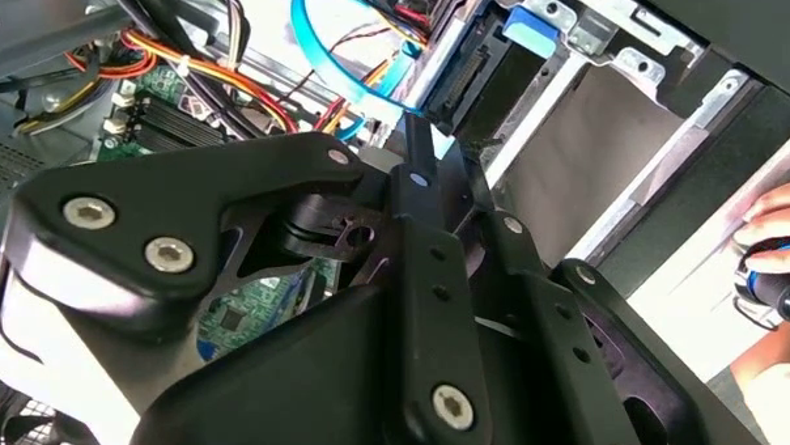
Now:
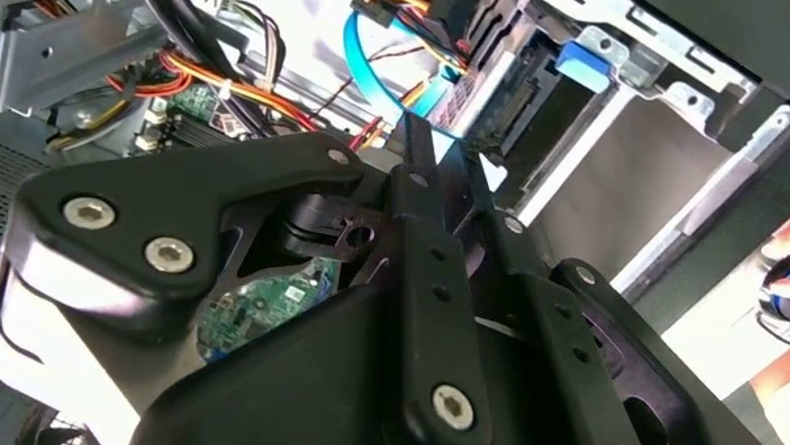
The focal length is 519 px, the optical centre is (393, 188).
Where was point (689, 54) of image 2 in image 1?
[634, 15]
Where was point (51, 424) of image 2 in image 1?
[21, 412]
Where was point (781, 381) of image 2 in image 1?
[760, 367]
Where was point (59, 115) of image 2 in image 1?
[28, 100]
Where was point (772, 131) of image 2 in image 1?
[721, 97]
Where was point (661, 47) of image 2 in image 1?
[606, 9]
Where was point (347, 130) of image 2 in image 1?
[318, 113]
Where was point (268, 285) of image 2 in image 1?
hidden
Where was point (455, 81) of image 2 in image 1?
[416, 57]
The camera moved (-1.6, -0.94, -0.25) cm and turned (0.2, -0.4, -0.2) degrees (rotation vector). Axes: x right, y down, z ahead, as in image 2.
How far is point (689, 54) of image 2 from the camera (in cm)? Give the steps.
Match in image 1: (634, 15)
Lens distortion: small
With the camera's turn undone = (634, 15) rotated by (-0.2, 0.4, 0.2) degrees = (639, 17)
Parallax in x = 639 - 689 = -50 px
Pixels from centre = 639 - 393 = 246 px
Depth = (focal length * move right - pixels from centre * move ahead) / parallax = (519 * (-1.6) - 246 * (-0.25)) / (-50) = (-830.4 - (-61.5)) / (-50) = -768.9 / (-50) = 15.4 cm
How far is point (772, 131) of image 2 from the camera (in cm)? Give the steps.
Match in image 1: (721, 97)
Lens distortion: small
With the camera's turn undone = (721, 97) rotated by (-0.2, 0.4, 0.2) degrees = (726, 100)
Parallax in x = 726 - 772 = -46 px
Pixels from centre = 726 - 393 = 333 px
Depth = (focal length * move right - pixels from centre * move ahead) / parallax = (519 * (-1.6) - 333 * (-0.25)) / (-46) = (-830.4 - (-83.25)) / (-46) = -747.15 / (-46) = 16.2 cm
